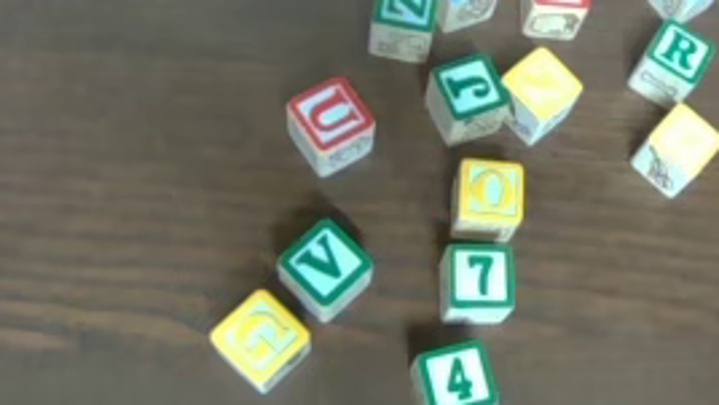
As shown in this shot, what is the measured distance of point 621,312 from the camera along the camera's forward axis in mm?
414

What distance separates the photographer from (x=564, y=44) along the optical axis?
46.5cm

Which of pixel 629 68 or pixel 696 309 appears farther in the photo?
pixel 629 68

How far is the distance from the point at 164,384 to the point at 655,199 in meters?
0.25

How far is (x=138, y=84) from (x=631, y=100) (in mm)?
249

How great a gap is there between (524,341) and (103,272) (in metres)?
0.19

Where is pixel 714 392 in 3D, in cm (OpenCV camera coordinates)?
(17.4, 9.3, 40.2)

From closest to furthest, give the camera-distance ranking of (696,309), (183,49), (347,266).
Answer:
(347,266) < (696,309) < (183,49)

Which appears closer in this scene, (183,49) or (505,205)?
(505,205)

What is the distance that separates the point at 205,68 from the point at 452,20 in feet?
0.41

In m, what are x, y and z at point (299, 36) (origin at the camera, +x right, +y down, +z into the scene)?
(-0.028, -0.083, 0.459)

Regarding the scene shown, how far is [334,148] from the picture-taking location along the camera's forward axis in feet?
1.33

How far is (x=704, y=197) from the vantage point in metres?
0.44

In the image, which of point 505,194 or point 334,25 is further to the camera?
point 334,25

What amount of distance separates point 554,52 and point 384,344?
183 millimetres

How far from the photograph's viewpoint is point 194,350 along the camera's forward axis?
1.319 feet

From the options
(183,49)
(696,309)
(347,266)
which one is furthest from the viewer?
(183,49)

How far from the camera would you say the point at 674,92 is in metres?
0.44

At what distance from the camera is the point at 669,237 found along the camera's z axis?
42.9 centimetres

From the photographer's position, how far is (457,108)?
16.32 inches

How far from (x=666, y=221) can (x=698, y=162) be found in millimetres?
37

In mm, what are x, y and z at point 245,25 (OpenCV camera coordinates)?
(-54, -88, 460)

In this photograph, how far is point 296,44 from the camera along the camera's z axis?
457 mm
